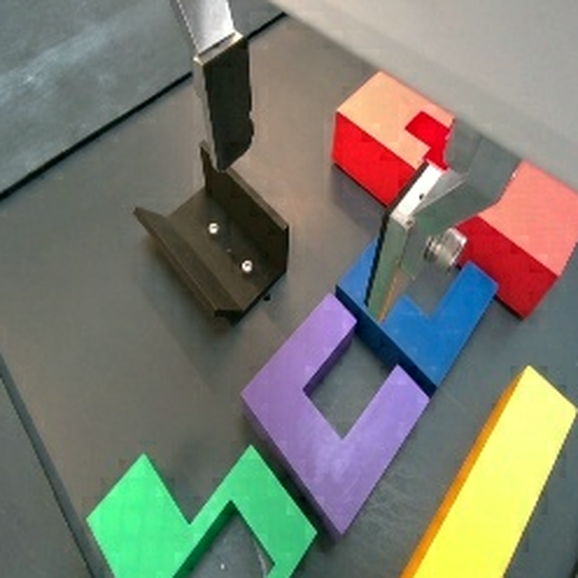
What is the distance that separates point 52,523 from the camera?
9.56 inches

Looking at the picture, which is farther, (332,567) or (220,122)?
(332,567)

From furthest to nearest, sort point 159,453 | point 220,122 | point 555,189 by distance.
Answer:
point 555,189 > point 159,453 > point 220,122

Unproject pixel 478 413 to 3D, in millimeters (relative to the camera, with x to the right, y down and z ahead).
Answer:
(154, 76, 296)

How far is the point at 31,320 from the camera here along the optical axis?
0.322 m

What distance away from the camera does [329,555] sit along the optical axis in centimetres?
24.9

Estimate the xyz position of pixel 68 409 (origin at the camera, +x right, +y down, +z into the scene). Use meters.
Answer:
(-0.179, 0.073, 0.288)

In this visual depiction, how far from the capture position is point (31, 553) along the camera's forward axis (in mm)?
224

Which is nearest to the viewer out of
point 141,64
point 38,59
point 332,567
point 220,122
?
point 220,122

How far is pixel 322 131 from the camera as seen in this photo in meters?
0.446

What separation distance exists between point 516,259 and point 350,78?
293mm

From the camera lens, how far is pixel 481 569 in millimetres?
215

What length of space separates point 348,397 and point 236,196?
17.2cm

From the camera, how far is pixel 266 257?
351 millimetres

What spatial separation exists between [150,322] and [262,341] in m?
0.102

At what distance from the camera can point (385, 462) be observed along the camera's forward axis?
0.813ft

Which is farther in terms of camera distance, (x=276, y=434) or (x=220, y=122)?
(x=276, y=434)

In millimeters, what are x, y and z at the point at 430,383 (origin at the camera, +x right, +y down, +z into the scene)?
(107, 54, 278)

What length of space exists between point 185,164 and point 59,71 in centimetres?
16.4

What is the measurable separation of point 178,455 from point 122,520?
55 mm

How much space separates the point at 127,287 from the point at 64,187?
0.139 metres

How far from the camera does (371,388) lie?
303 millimetres

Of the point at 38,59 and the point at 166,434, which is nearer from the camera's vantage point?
the point at 166,434
